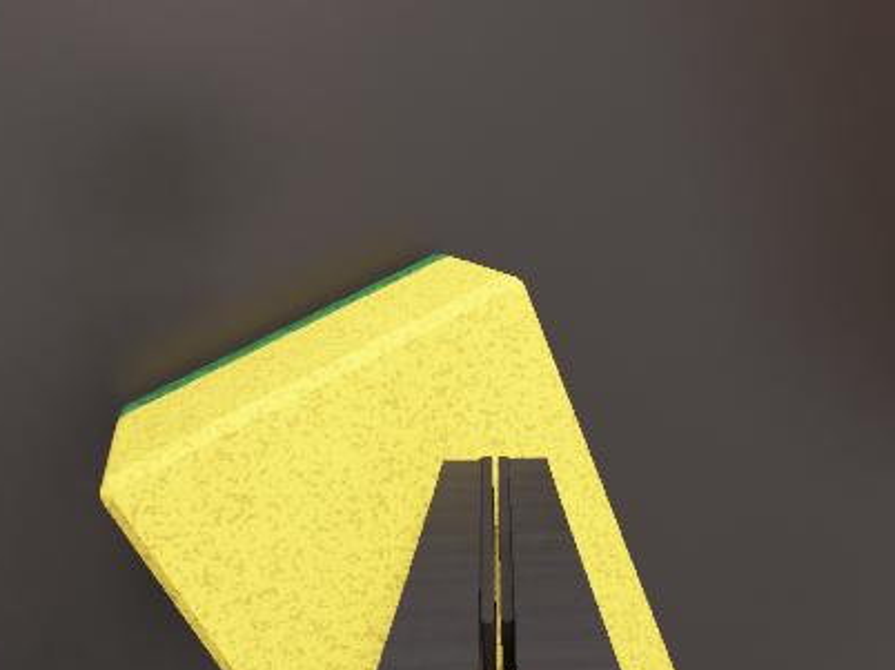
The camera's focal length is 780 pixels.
(1) How far do the arm's fingertips sit from the sponge located at (337, 497)?
Solution: 1.0 inches
(2) Say whether the spot at (773, 582) is less than 7 inches from the pincer tips. True or false?
Solution: true
(3) How far are the fingers' ends from the spot at (844, 579)?
Solution: 6.2 inches
(4) How far is it from the fingertips to the spot at (85, 608)?
Solution: 3.6 inches
